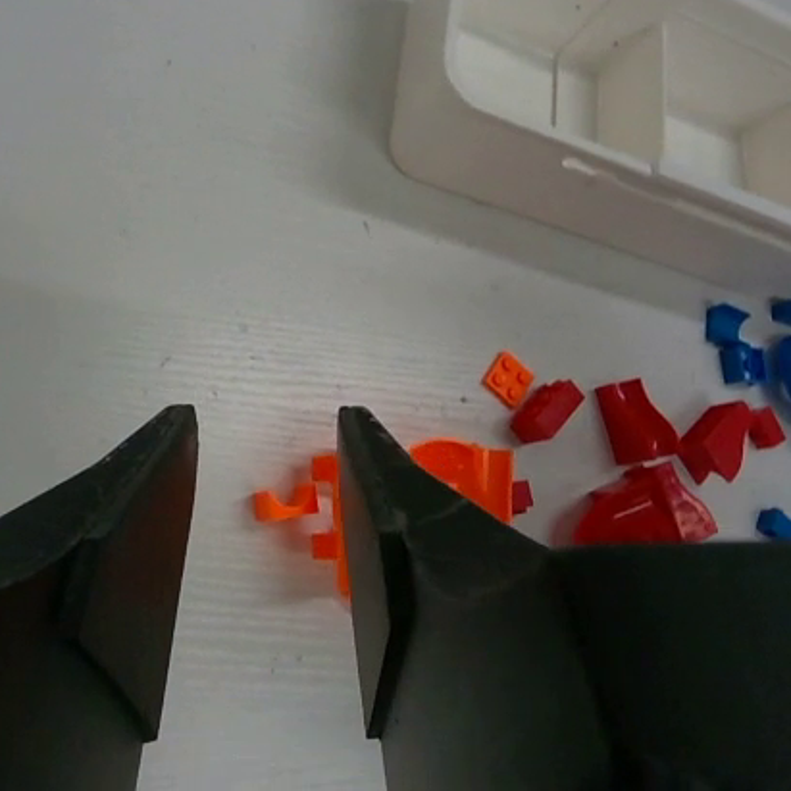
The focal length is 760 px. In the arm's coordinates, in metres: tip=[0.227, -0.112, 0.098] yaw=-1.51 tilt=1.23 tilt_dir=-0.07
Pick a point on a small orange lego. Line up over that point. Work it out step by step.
Small orange lego: at (509, 378)
Where the gripper would land: (184, 481)
Gap right in the image ~ 0.121 m
Gap up in the image ~ 0.043 m
Image right, in the arm's axes = (cos(yaw), sin(yaw)) = (cos(-1.51), sin(-1.51)) = (0.061, -0.998)
Image up, in the arm's axes = (-sin(yaw), cos(yaw)) = (0.998, 0.061)
Move = gap right * image right + gap up * image up = 0.121 * (0.061, -0.998) + 0.043 * (0.998, 0.061) = (0.050, -0.118) m
Goal = tip + move = (0.227, -0.112) + (0.050, -0.118) = (0.277, -0.230) m
Distance to move = sqrt(0.050**2 + (-0.118)**2) = 0.128 m
Lined up already (within 0.02 m)? 0.128 >= 0.02, so no
